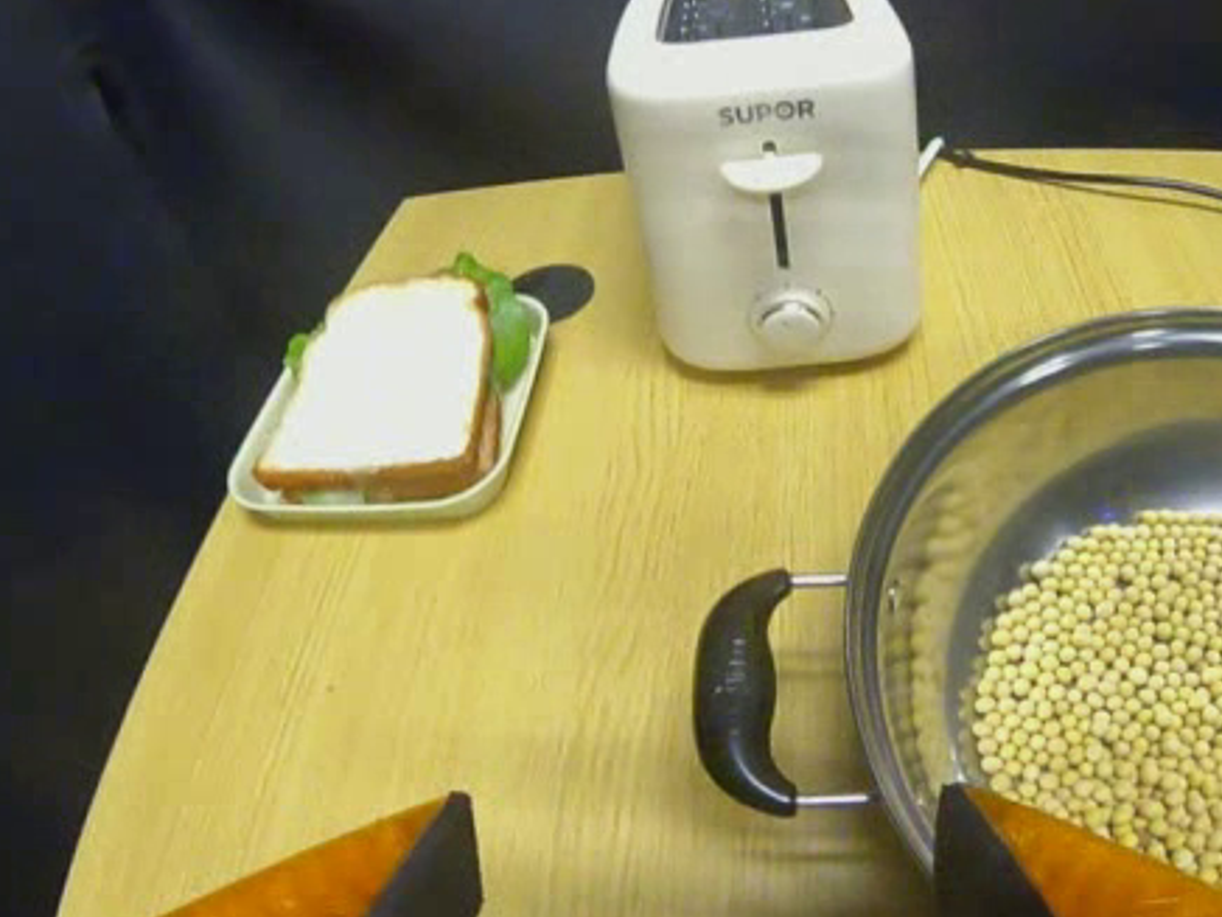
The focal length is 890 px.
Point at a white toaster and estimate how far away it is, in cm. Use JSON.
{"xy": [760, 68], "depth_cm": 30.1}
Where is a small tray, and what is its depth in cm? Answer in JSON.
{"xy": [262, 503], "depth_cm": 36.2}
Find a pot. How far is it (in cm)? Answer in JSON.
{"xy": [1220, 413], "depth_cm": 29.1}
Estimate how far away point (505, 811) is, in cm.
25.8
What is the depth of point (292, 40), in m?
0.514
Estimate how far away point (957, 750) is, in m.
0.251
